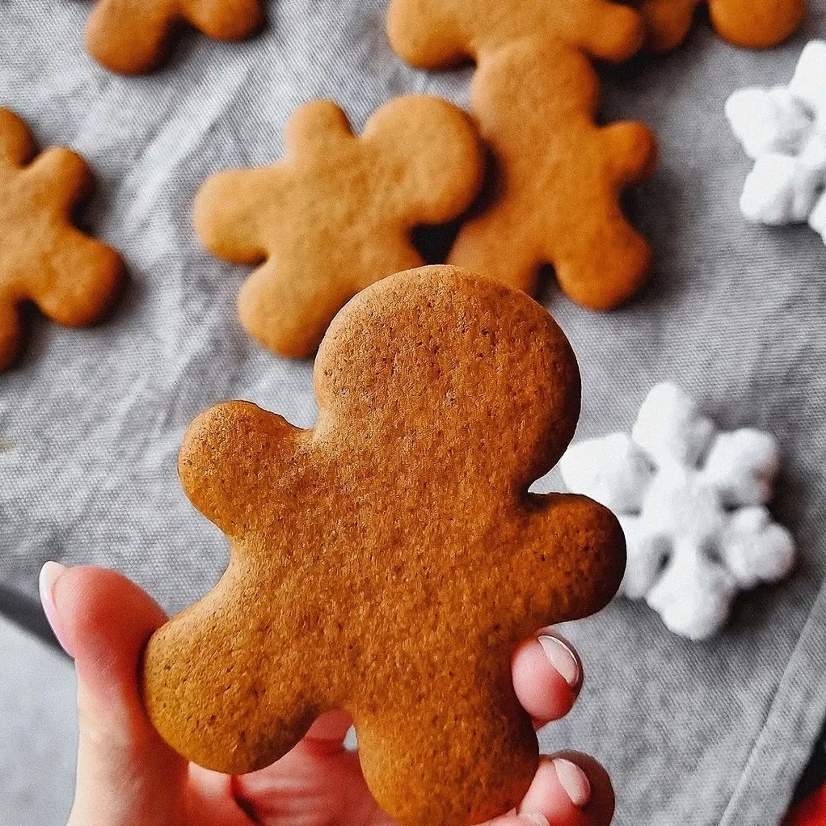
Please estimate how far the light brown cookie at column 338, row 211 lies from the white snowflake decoration at column 686, row 508. (Unit: centimetres) Digits only. -> 12.6
Along the viewing direction, how far away is the light brown cookie at column 338, row 211 (centimetres)? Digits only. -> 38.9
What does the white snowflake decoration at column 686, row 508 measure across (centimetres)? Digits only. -> 5.6
